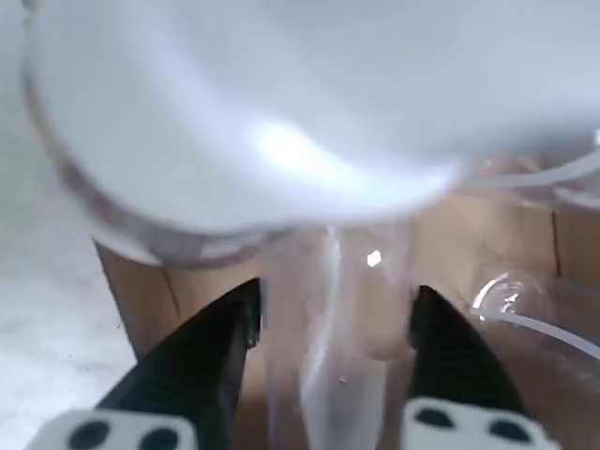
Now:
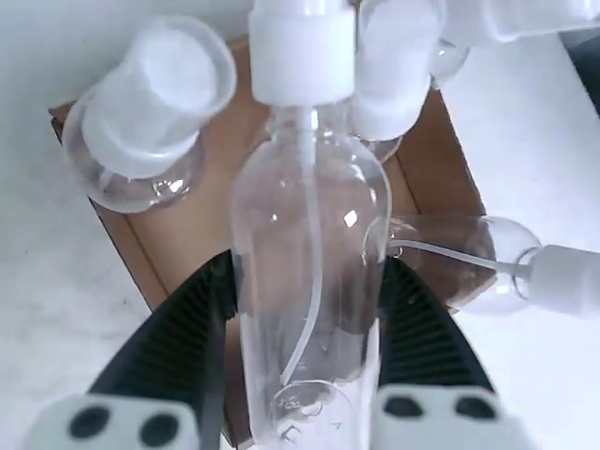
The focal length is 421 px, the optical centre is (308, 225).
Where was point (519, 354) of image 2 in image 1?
out of view
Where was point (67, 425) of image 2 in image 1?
on the gripper
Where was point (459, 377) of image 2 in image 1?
on the gripper
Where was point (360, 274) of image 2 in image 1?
moved
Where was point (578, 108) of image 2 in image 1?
out of view
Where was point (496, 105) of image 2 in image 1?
out of view
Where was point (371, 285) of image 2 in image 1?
moved
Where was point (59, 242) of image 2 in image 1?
[51, 174]
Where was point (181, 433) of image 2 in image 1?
on the gripper
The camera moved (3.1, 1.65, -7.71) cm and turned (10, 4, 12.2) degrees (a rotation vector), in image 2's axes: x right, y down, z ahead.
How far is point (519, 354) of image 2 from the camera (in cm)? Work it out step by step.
In image 1: out of view, so can't triangulate
Depth by eye ~ 28.0 cm
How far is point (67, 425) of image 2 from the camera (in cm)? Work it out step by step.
In image 1: it moves with the camera, so can't triangulate
Depth by eye ~ 7.1 cm
